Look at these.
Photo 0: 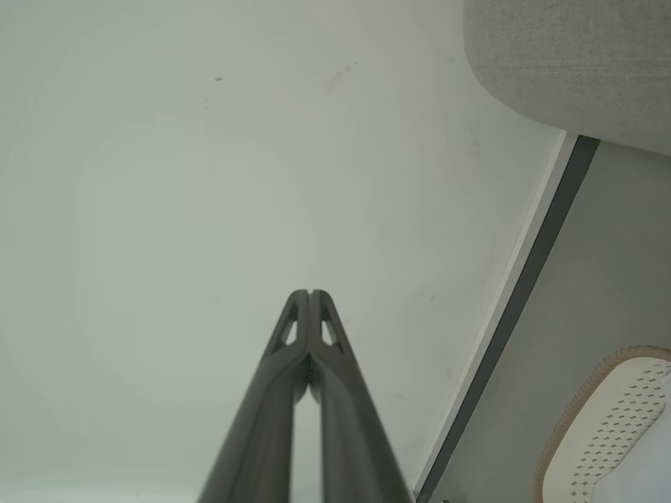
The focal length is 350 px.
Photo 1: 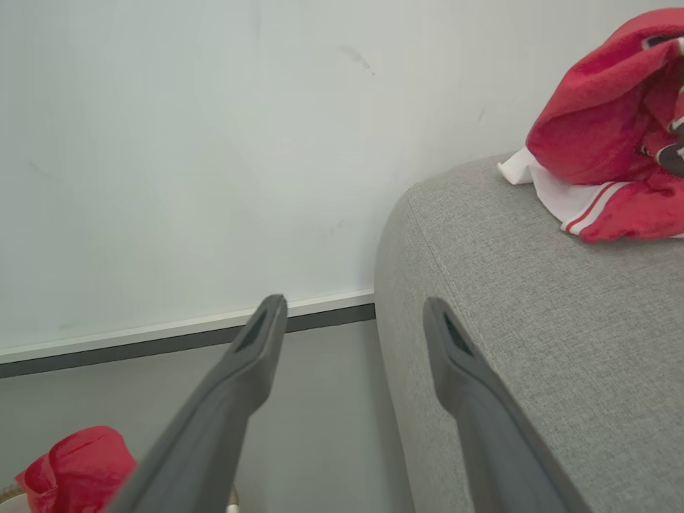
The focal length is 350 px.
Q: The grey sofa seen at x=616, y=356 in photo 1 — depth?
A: 0.150 metres
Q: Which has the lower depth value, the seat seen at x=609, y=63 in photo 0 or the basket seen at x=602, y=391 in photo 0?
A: The seat
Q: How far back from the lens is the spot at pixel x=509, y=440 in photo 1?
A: 0.058 metres
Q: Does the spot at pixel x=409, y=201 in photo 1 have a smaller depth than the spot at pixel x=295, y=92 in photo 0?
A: Yes
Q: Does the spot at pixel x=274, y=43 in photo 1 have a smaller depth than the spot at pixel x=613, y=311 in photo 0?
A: Yes
